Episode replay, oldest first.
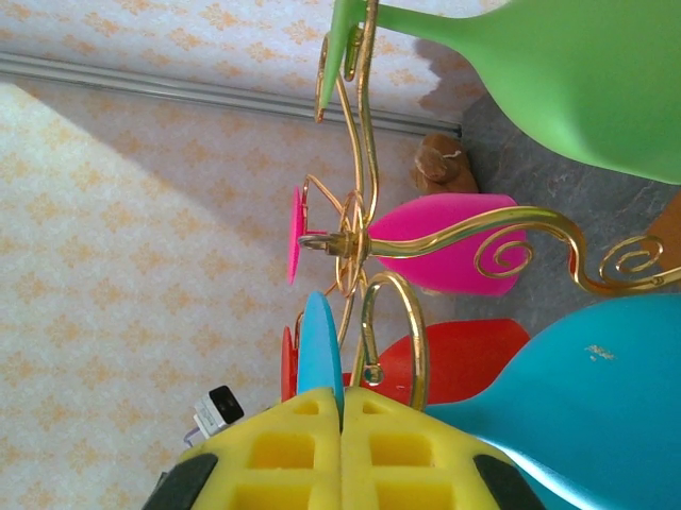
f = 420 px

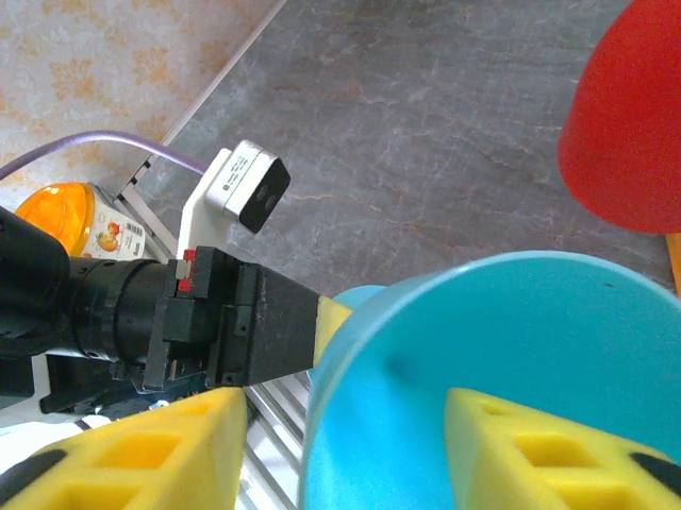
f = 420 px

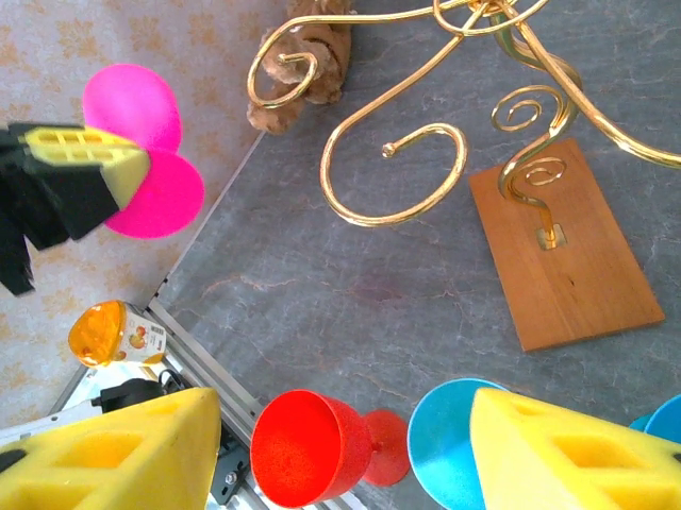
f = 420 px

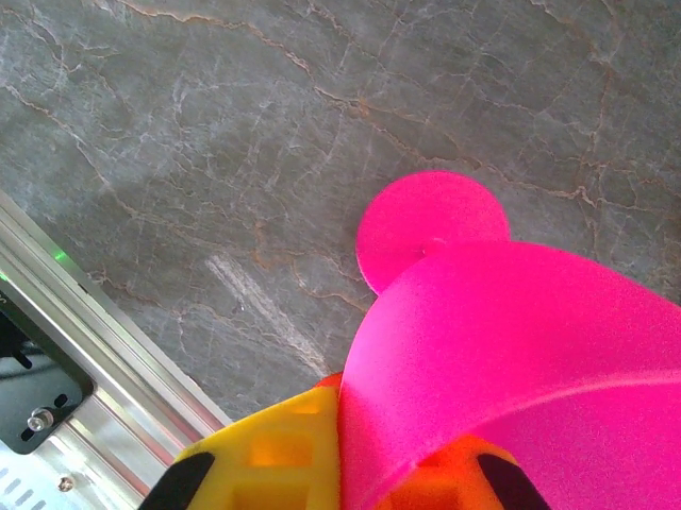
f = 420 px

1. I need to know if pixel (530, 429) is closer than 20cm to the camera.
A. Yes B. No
A.
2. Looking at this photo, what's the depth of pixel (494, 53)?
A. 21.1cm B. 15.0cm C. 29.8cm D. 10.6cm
A.
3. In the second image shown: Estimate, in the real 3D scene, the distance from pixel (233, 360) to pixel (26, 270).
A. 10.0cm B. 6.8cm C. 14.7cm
A.
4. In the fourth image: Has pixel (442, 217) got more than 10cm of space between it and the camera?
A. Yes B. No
A.
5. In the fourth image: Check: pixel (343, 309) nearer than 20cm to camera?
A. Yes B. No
B.
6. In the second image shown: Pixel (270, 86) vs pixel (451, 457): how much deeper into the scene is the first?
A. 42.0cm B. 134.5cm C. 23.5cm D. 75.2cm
A.
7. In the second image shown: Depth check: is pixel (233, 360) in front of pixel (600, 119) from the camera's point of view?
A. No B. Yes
A.
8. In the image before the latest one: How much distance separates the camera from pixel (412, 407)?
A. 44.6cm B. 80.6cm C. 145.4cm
A.
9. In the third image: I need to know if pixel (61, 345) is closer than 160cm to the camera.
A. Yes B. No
A.
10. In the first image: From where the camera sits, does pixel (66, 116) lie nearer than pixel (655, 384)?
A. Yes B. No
B.
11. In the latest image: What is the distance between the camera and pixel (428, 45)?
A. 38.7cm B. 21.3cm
B.
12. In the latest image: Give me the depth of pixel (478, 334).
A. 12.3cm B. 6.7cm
B.
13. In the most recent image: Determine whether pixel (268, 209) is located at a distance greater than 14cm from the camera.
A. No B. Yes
B.
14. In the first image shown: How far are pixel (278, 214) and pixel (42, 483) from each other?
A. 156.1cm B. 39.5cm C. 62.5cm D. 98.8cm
C.
